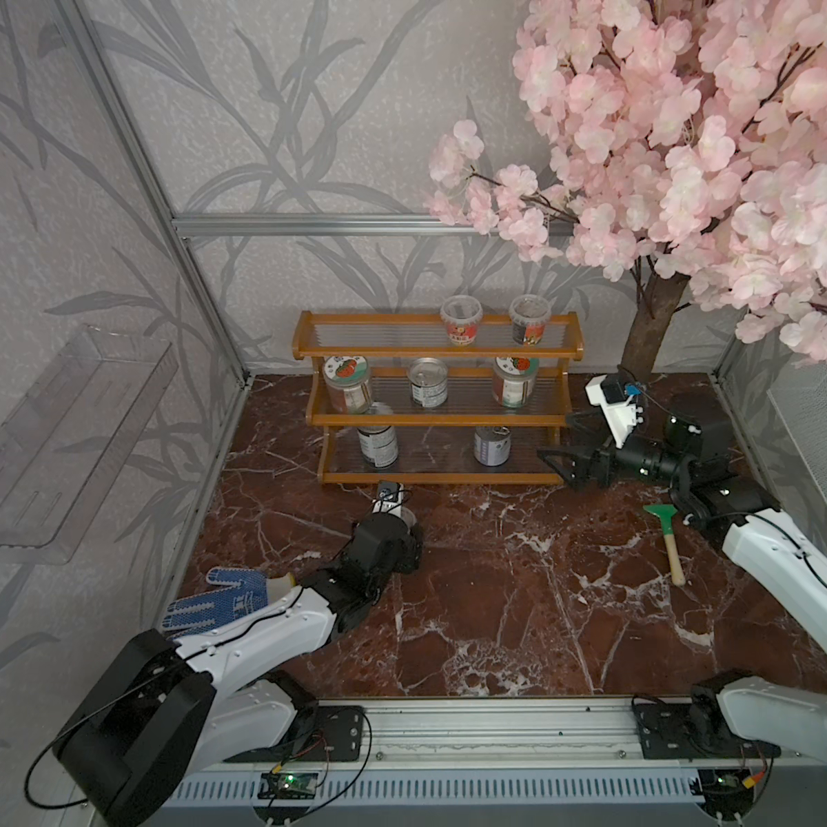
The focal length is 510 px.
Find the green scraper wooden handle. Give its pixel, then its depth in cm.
(677, 573), 89.7 cm
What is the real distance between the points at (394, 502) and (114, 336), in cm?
49.8
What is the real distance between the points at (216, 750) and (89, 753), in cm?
13.5
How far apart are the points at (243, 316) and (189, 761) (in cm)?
90.6
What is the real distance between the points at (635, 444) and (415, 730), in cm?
53.9
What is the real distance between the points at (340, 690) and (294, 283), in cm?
78.4
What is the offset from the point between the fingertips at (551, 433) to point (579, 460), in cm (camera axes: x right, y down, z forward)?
1.8, 3.0, -9.6
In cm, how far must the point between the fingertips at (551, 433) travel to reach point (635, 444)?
12.3
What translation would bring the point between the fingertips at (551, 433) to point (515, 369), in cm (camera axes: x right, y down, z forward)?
-3.4, -10.9, 17.2
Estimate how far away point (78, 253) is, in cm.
76.0
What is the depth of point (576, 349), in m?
0.849
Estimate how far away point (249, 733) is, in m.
0.570
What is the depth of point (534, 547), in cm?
94.5
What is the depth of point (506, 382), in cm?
91.2
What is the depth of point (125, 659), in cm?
44.2
